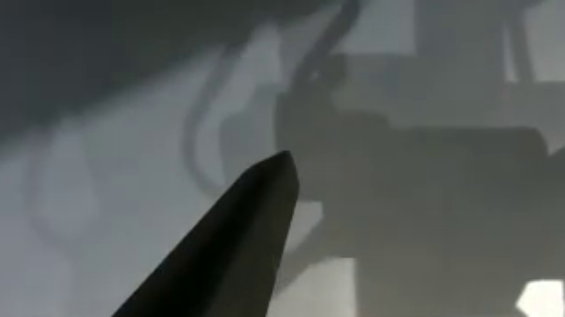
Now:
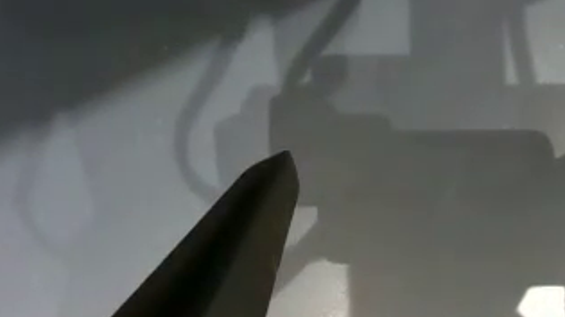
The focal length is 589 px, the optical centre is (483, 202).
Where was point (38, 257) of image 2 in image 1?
[48, 250]
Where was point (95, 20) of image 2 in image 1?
[107, 19]
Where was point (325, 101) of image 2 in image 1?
[332, 100]
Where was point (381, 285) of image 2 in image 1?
[384, 280]
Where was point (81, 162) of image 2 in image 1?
[92, 158]
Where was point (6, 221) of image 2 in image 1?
[17, 215]
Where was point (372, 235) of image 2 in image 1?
[376, 232]
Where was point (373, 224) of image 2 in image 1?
[378, 221]
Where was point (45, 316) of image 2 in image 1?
[55, 308]
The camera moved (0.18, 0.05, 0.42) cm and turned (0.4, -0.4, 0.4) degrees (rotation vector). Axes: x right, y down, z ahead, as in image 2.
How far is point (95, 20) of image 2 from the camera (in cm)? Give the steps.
Same point in image 1: (107, 19)
Lens distortion: small
Corrected for the turn = (107, 19) rotated by (-0.4, 0.4, -0.4) degrees = (112, 27)
Shift in x = 112 − 95 = 17 px
Pixels from centre = 112 − 483 = -371 px
Depth = (focal length × move right − pixels from centre × move ahead) ÷ shift = (589 × 0.18 − (-371) × 0.42) ÷ 17 = (106.02 − (-155.82)) ÷ 17 = 261.84 ÷ 17 = 15.4 cm
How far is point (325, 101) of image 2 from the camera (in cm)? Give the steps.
Same point in image 1: (332, 100)
Lens distortion: small
Corrected for the turn = (332, 100) rotated by (-0.4, 0.4, -0.4) degrees = (336, 105)
Shift in x = 336 − 325 = 11 px
Pixels from centre = 336 − 483 = -147 px
Depth = (focal length × move right − pixels from centre × move ahead) ÷ shift = (589 × 0.18 − (-147) × 0.42) ÷ 11 = (106.02 − (-61.74)) ÷ 11 = 167.76 ÷ 11 = 15.3 cm
